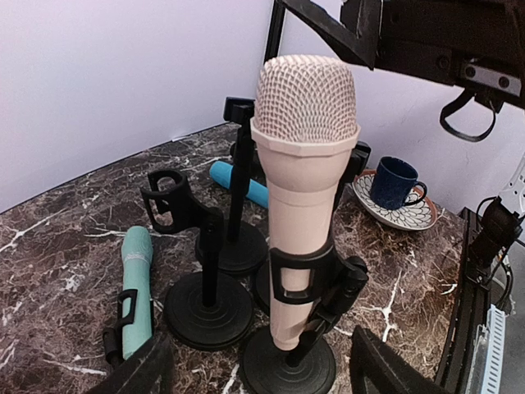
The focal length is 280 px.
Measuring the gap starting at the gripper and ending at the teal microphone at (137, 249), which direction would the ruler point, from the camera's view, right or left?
left
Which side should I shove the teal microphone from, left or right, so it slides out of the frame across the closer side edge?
right
